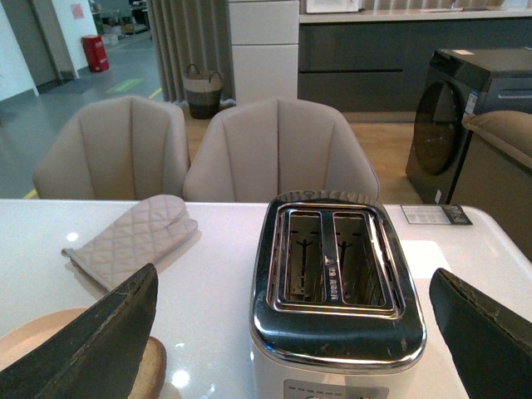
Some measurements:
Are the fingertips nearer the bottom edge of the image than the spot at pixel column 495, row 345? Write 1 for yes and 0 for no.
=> 0
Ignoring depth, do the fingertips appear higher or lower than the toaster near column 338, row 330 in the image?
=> higher
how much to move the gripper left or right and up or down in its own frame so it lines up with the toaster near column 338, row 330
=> right: 5.0 cm / down: 15.3 cm
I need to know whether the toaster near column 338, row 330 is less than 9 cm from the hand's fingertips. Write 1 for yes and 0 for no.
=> 0
